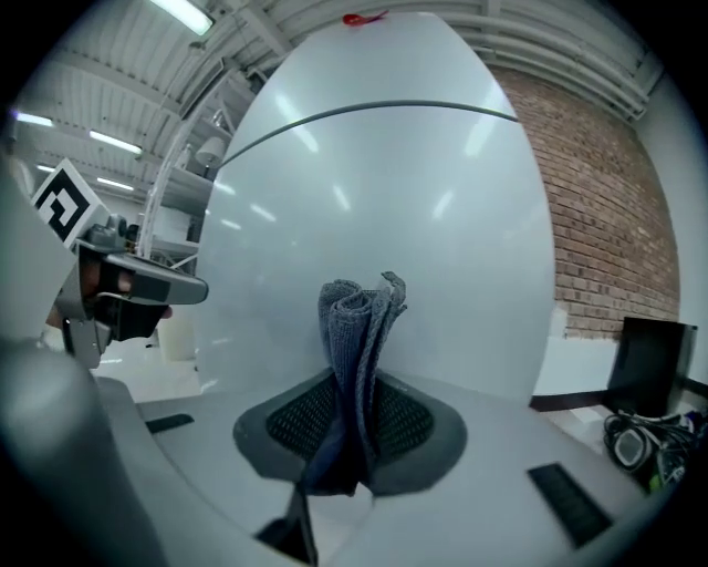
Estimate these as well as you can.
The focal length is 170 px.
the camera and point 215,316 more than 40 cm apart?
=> No.
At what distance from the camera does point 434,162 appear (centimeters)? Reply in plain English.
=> Looking through the camera, point 434,162 is about 12.8 cm away.
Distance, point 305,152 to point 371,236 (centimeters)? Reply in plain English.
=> Measured in 3D, the distance from point 305,152 to point 371,236 is 14.4 cm.
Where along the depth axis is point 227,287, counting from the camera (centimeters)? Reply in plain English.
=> The camera is separated from point 227,287 by 21.7 cm.
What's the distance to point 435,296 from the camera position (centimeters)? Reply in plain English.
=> Looking through the camera, point 435,296 is about 13.0 cm away.
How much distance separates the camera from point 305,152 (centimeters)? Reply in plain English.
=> Point 305,152 appears at a camera distance of 17.1 cm.
